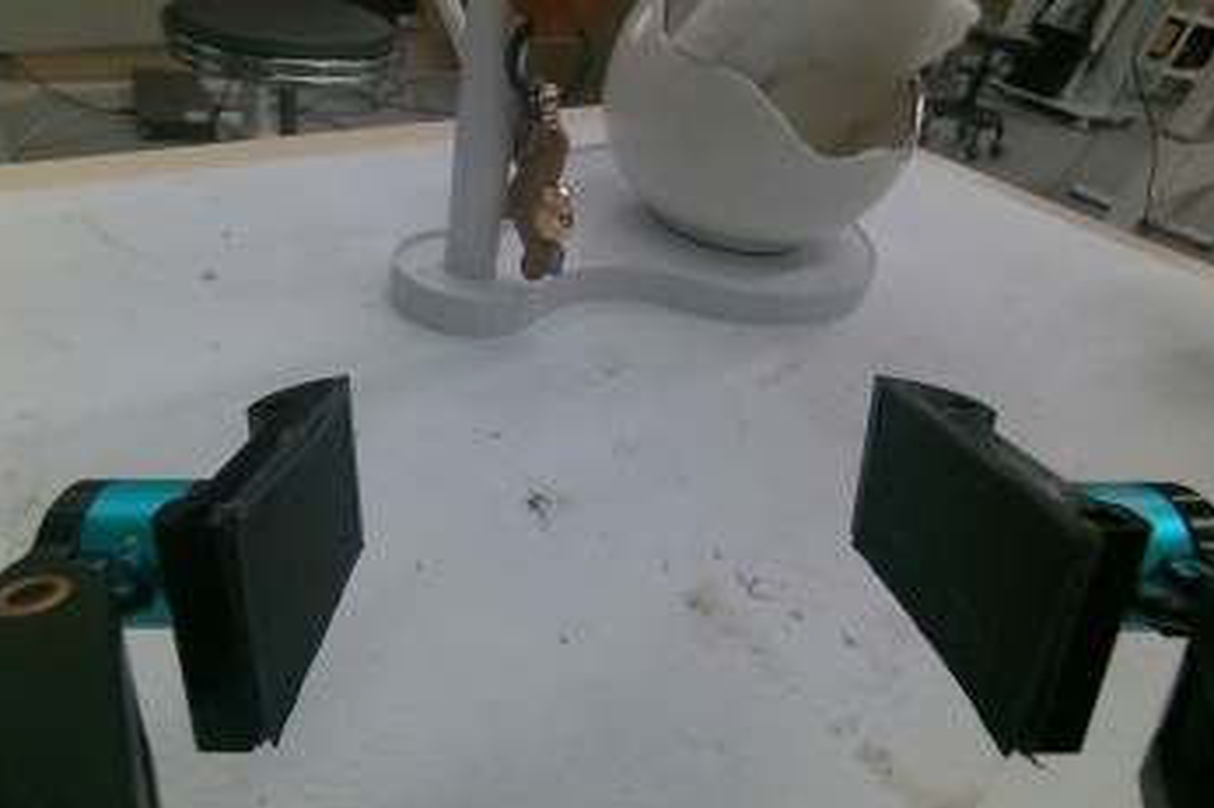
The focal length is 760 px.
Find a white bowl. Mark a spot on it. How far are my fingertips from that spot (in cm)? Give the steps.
Where the fingertips would meet: at (607, 470), depth ~ 11.4 cm
White bowl: at (715, 159), depth ~ 29.8 cm
Ahead = object depth - fingertip depth = 29.8 - 11.4 = 18.4 cm
Right of the fingertips ~ 5.8 cm
Down from the fingertips ~ -11.0 cm
Total distance = sqrt(ahead**2 + right**2 + down**2) = sqrt(18.4**2 + 5.8**2 + (-11.0)**2) = 22.2 cm
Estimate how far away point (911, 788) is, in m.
0.164
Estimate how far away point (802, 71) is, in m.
0.315
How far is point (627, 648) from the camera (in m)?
0.181
